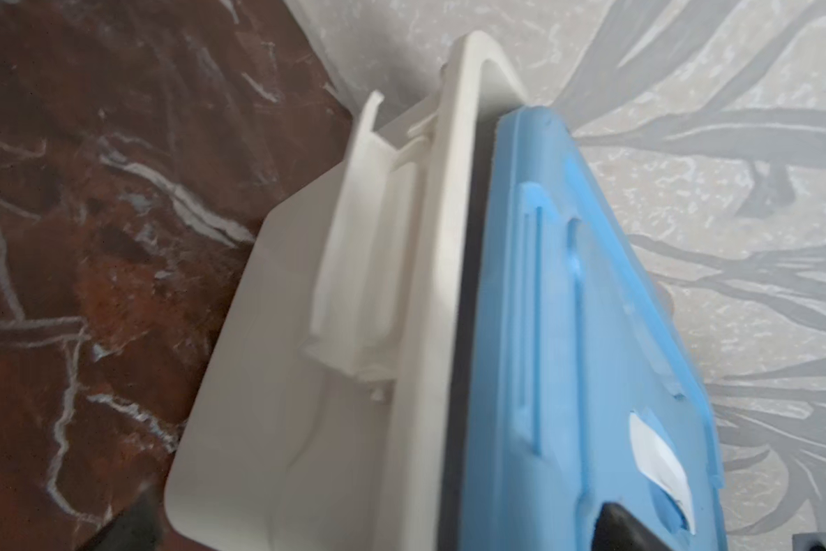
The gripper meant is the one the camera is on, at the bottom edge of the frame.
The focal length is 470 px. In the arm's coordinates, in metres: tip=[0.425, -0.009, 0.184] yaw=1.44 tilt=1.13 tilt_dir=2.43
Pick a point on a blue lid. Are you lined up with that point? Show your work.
Blue lid: pixel (577, 348)
Where the gripper would land if lowered straight down: (52, 505)
Error right in the picture ≈ 0.107 m
Error up in the picture ≈ 0.052 m
Picture right, in the arm's axes = (cos(yaw), sin(yaw)) = (cos(1.44), sin(1.44)) = (0.130, 0.991)
Picture up, in the arm's axes = (-sin(yaw), cos(yaw)) = (-0.991, 0.130)
Move = error right · picture right + error up · picture up = 0.107 · (0.130, 0.991) + 0.052 · (-0.991, 0.130) = (-0.038, 0.113) m
Goal = tip + move = (0.425, -0.009) + (-0.038, 0.113) = (0.387, 0.104) m
Length of the move = √((-0.038)² + 0.113²) = 0.119 m
Lined up (within 0.02 m)? 0.119 ≥ 0.02, so no
